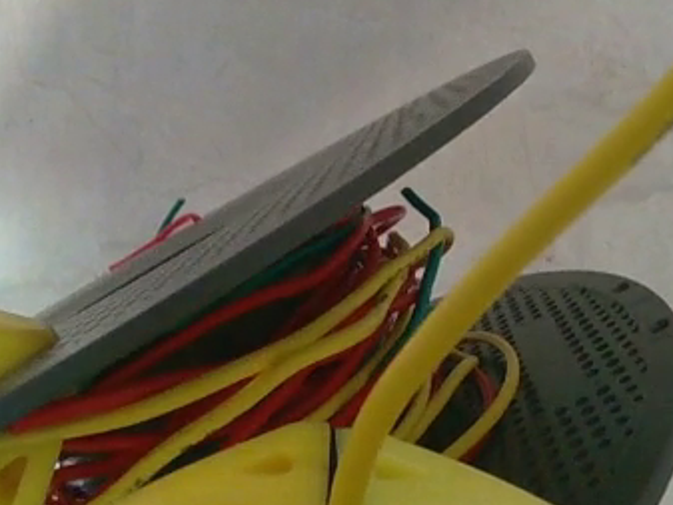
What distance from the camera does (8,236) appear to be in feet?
1.468

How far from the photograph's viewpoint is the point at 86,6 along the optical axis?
0.390m

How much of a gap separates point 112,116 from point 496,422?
292 mm

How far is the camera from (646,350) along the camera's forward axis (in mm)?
163

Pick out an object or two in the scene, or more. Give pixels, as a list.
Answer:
- spool (292,200)

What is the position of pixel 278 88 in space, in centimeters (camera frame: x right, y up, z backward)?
(-2.6, 7.4, -34.7)

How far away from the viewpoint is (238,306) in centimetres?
12.4

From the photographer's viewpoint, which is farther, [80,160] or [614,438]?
[80,160]

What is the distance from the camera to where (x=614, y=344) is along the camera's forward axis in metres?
0.171

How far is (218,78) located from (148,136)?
52 millimetres

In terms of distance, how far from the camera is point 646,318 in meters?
0.175

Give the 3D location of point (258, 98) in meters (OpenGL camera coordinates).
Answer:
(-0.036, 0.070, -0.353)

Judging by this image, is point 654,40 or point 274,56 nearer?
point 654,40

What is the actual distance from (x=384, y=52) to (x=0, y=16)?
0.236 m

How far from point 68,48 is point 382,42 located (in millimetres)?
181

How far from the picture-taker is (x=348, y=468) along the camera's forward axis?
0.077 meters

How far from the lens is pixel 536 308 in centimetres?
20.8

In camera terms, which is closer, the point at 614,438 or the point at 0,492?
the point at 0,492
